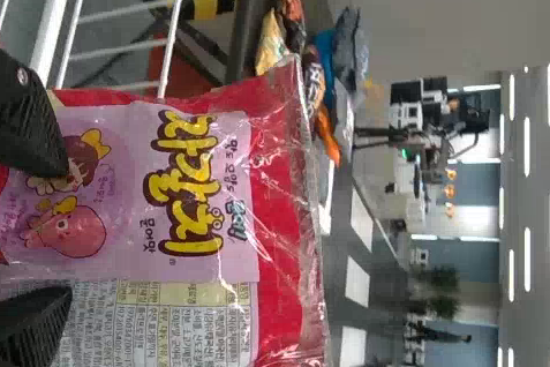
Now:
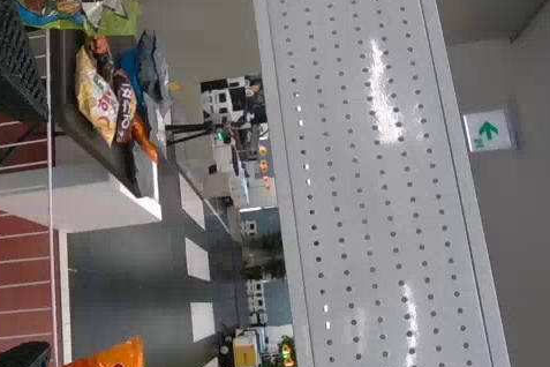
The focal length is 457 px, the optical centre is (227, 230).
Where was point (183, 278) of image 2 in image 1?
[340, 298]
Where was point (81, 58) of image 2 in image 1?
[268, 22]
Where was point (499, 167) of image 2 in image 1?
out of view
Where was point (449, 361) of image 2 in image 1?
out of view
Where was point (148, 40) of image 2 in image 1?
[349, 19]
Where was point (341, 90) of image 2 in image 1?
out of view
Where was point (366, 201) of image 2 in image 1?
out of view
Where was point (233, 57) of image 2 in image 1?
[448, 50]
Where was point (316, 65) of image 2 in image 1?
out of view
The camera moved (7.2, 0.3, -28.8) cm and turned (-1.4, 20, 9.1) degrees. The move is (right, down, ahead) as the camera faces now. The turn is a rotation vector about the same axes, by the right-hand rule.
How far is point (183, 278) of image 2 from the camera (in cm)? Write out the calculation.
Same point in image 1: (340, 298)
Lens distortion: small
With the camera's turn undone = (340, 298) rotated by (1.4, -20, -9.1) degrees = (187, 279)
Shift in x = 187 − 183 = 4 px, too small to triangulate
Estimated depth ≈ 552.0 cm
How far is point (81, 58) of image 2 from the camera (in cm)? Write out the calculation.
Same point in image 1: (268, 22)
Lens distortion: small
With the camera's turn undone = (268, 22) rotated by (1.4, -20, -9.1) degrees = (69, 8)
Shift in y = 8 − 58 = -50 px
Pixels from centre = 8 − 230 = -222 px
Depth = (focal length × move down − pixels from centre × move ahead) ÷ shift = (457 × 0.3 − (-222) × (-28.8)) ÷ (-50) = (137.1 − 6393.6) ÷ (-50) = -6256.5 ÷ (-50) = 125.1 cm
